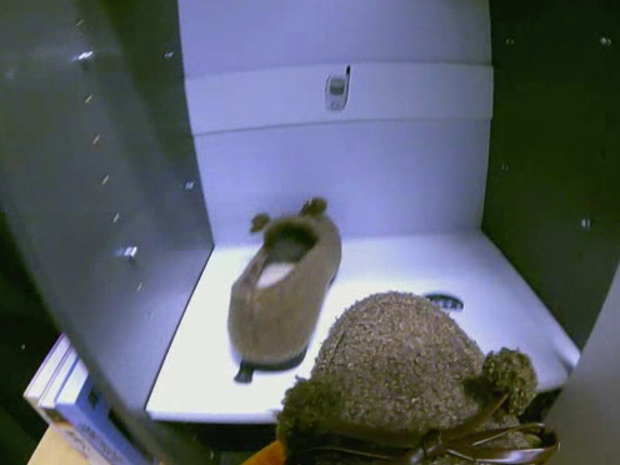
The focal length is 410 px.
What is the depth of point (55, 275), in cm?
17.9
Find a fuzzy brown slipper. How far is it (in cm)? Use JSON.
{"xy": [278, 294], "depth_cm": 28.2}
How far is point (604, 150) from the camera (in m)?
0.229
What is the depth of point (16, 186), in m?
0.149
